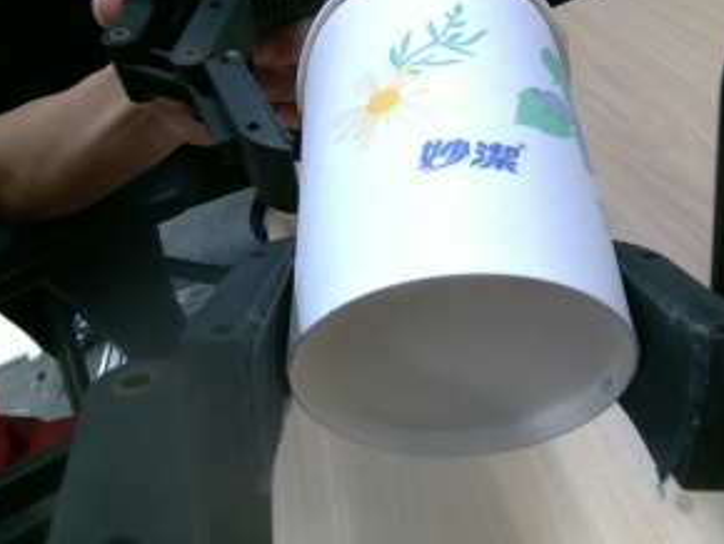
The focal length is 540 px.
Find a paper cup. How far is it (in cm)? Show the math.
Position in the image: (463, 350)
Endpoints: (303, 202), (595, 202)
Size in the image = 595 - 303 = 292 px
Physical size: about 4.1 cm
Depth = focal length * physical size / size in the image = 540 * 4.1 / 292 = 7.6 cm
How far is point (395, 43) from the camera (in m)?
0.085
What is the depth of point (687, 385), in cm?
6.7
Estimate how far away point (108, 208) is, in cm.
40.8
